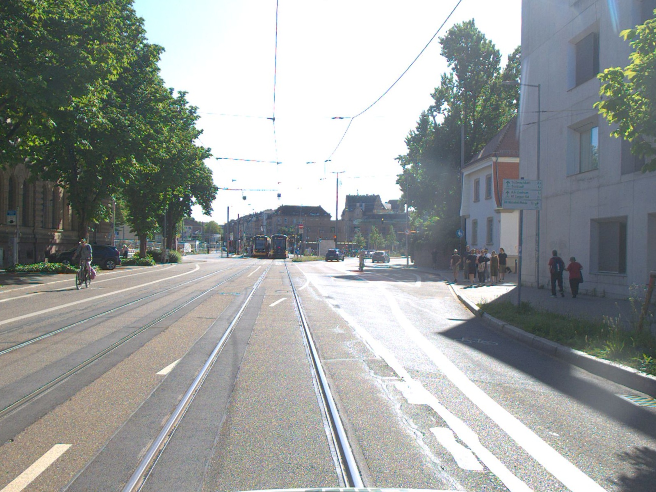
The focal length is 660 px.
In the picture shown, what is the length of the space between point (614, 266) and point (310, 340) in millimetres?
15808

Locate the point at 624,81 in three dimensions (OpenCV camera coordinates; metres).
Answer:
(4.38, -2.31, 9.81)

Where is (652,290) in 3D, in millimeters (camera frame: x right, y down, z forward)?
(4709, 610, 9667)

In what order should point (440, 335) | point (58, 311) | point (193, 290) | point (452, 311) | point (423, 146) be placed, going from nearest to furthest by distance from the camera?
point (440, 335) → point (58, 311) → point (452, 311) → point (193, 290) → point (423, 146)

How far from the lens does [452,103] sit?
69.6 meters

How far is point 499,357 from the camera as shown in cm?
1010

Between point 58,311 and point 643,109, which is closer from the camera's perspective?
point 643,109

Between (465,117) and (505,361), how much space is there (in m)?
62.3

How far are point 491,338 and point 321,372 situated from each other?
530 cm

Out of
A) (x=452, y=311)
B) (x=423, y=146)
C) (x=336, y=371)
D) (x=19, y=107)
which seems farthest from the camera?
(x=423, y=146)

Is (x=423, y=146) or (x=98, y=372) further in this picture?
(x=423, y=146)

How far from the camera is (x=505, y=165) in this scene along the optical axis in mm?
47133

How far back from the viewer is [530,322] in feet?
44.3

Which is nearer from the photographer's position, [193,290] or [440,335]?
[440,335]

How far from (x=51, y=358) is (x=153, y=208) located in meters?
55.7

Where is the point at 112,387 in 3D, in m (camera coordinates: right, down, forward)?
(-2.34, 1.47, 7.20)

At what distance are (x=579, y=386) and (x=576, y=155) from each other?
2067 centimetres

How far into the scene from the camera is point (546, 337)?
1200 centimetres

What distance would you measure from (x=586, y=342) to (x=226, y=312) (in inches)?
322

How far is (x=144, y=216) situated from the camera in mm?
52739

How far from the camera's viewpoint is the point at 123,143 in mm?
34899

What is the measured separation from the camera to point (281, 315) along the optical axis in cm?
1543

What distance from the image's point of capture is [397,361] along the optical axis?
9.00 meters
